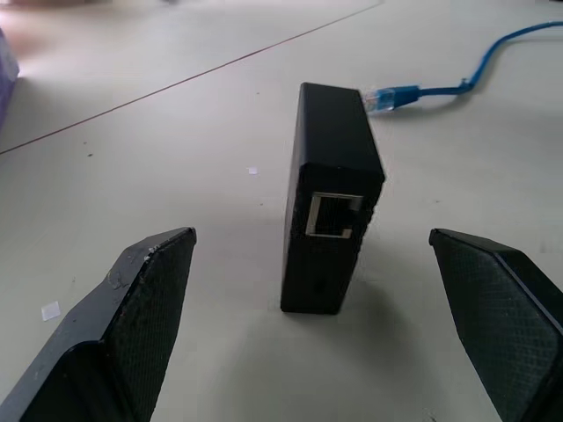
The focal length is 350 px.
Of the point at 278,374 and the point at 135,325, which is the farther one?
the point at 278,374

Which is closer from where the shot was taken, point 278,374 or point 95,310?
point 95,310

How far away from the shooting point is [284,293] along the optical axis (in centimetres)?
10.8

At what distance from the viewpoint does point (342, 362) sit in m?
0.102

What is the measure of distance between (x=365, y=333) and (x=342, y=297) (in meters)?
0.014

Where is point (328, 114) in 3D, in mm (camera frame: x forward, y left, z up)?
(100, -14, 28)

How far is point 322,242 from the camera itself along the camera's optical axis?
0.305 feet

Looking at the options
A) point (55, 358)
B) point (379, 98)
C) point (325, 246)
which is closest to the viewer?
point (55, 358)

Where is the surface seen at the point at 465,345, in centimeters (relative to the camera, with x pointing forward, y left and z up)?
(8.3, -4.4, -3.2)

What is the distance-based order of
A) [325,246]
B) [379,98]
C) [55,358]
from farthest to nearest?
[379,98] > [325,246] > [55,358]

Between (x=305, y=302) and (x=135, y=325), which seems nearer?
(x=135, y=325)

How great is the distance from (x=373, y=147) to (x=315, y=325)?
5.9 cm

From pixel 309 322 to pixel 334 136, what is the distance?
59 millimetres

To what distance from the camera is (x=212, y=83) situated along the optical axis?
0.238m

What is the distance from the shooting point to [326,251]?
9.5 cm

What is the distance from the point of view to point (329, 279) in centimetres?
10.2

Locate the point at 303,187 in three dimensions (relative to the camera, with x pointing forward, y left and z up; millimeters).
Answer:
(83, -5, 6)

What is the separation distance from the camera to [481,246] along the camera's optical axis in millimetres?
80

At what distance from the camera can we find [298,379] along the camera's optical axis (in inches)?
3.84

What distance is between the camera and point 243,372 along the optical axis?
96mm

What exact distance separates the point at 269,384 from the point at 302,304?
2.6 centimetres

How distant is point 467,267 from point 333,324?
4.6 centimetres
